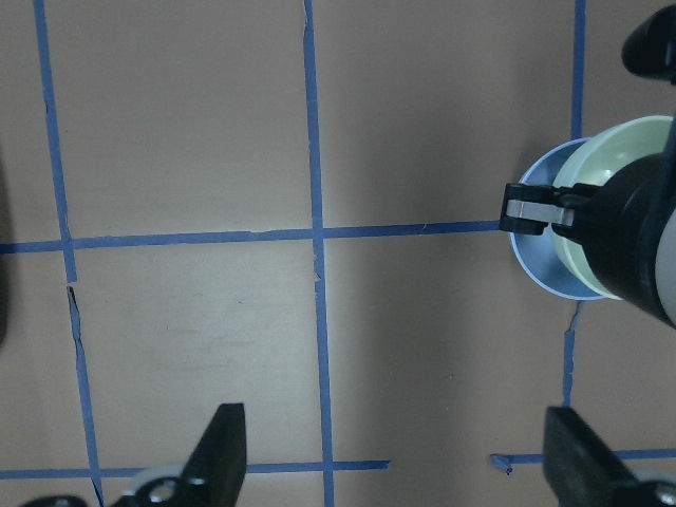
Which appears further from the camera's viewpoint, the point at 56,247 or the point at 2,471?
the point at 2,471

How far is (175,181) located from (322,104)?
0.510 ft

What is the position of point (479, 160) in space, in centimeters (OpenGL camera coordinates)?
(12.9, 8.9, -45.5)

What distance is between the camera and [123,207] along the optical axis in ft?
1.530

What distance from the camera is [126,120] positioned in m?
0.454

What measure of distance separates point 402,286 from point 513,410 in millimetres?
170

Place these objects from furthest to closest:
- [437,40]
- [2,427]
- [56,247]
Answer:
1. [2,427]
2. [56,247]
3. [437,40]

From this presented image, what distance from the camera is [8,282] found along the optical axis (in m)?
0.479

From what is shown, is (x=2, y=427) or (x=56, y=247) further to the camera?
(x=2, y=427)

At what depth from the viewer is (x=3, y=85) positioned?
0.451 meters

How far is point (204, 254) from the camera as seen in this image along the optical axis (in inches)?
18.60

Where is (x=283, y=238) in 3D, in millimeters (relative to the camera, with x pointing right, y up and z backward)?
(-55, 17, -469)

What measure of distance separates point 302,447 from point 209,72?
14.84 inches

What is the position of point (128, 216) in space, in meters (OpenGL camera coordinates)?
(-0.203, 0.038, -0.468)

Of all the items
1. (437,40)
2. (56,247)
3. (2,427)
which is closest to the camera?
(437,40)

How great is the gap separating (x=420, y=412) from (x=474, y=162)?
0.252 metres

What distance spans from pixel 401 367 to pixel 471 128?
23.8 centimetres

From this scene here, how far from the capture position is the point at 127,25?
17.41 inches

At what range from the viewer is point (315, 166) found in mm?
458

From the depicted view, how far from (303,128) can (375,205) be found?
0.098m

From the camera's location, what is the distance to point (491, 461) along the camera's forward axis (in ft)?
1.640

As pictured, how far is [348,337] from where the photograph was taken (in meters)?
0.483

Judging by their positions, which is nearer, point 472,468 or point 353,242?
point 353,242
